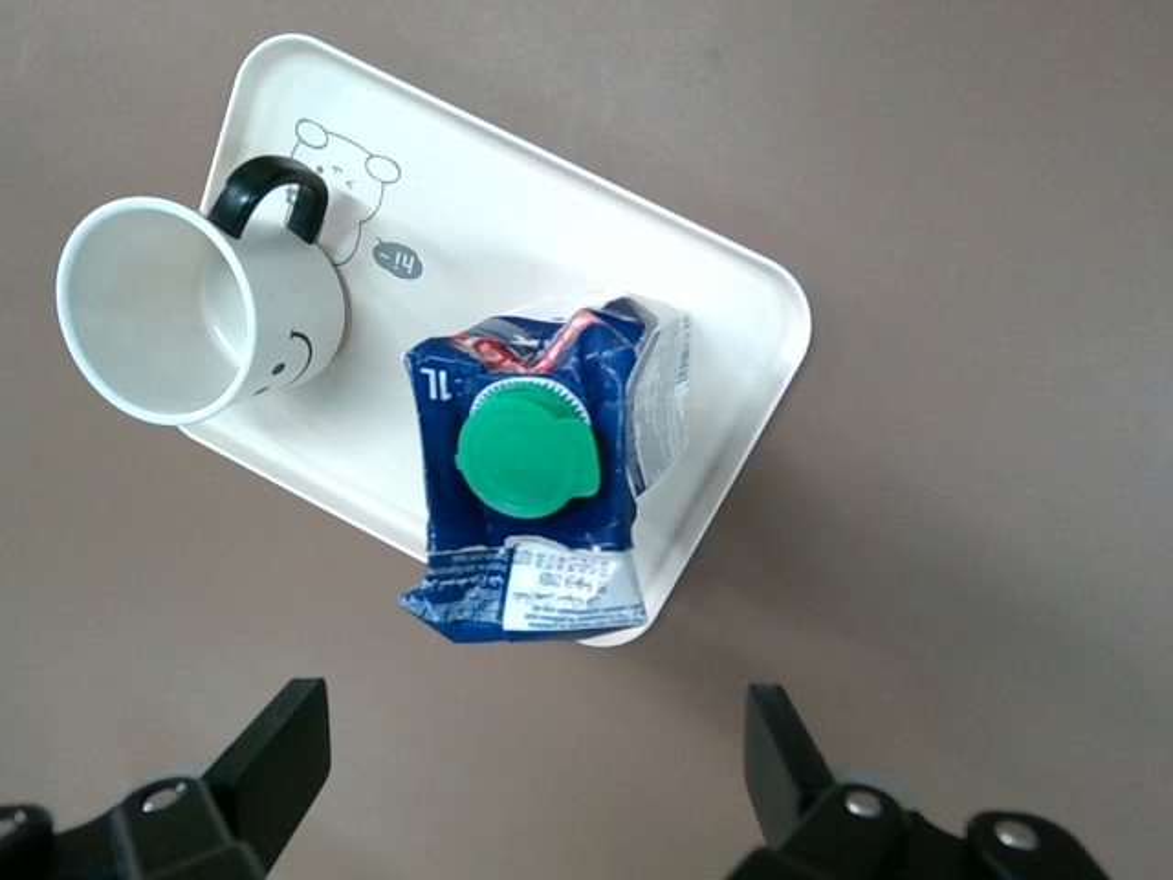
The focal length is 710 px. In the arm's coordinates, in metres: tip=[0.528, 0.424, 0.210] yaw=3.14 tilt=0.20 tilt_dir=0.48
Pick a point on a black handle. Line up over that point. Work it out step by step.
Black handle: at (266, 173)
Spot straight below the gripper: (637, 473)
Offset right in the image ≈ -0.149 m
Offset up in the image ≈ 0.144 m
Image right, in the arm's axes = (cos(yaw), sin(yaw)) = (cos(3.14), sin(3.14)) = (-1.000, 0.002)
Image up, in the arm's axes = (-sin(yaw), cos(yaw)) = (-0.002, -1.000)
Move = offset right × image right + offset up × image up = -0.149 × (-1.000, 0.002) + 0.144 × (-0.002, -1.000) = (0.149, -0.144) m
Goal = tip + move = (0.528, 0.424) + (0.149, -0.144) = (0.677, 0.280) m
Distance to move = √(0.149² + (-0.144)²) = 0.207 m
Lined up already (within 0.02 m)? 0.207 ≥ 0.02, so no
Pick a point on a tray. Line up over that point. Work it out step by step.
Tray: at (459, 224)
Spot straight below the gripper: (637, 473)
Offset right in the image ≈ -0.088 m
Offset up in the image ≈ 0.127 m
Image right, in the arm's axes = (cos(yaw), sin(yaw)) = (cos(3.14), sin(3.14)) = (-1.000, 0.002)
Image up, in the arm's axes = (-sin(yaw), cos(yaw)) = (-0.002, -1.000)
Move = offset right × image right + offset up × image up = -0.088 × (-1.000, 0.002) + 0.127 × (-0.002, -1.000) = (0.088, -0.127) m
Goal = tip + move = (0.528, 0.424) + (0.088, -0.127) = (0.616, 0.297) m
Distance to move = √(0.088² + (-0.127)²) = 0.155 m
Lined up already (within 0.02 m)? 0.155 ≥ 0.02, so no
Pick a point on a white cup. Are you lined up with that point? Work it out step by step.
White cup: at (193, 316)
Spot straight below the gripper: (637, 473)
Offset right in the image ≈ -0.230 m
Offset up in the image ≈ 0.085 m
Image right, in the arm's axes = (cos(yaw), sin(yaw)) = (cos(3.14), sin(3.14)) = (-1.000, 0.002)
Image up, in the arm's axes = (-sin(yaw), cos(yaw)) = (-0.002, -1.000)
Move = offset right × image right + offset up × image up = -0.230 × (-1.000, 0.002) + 0.085 × (-0.002, -1.000) = (0.230, -0.085) m
Goal = tip + move = (0.528, 0.424) + (0.230, -0.085) = (0.758, 0.339) m
Distance to move = √(0.230² + (-0.085)²) = 0.245 m
Lined up (within 0.02 m)? 0.245 ≥ 0.02, so no
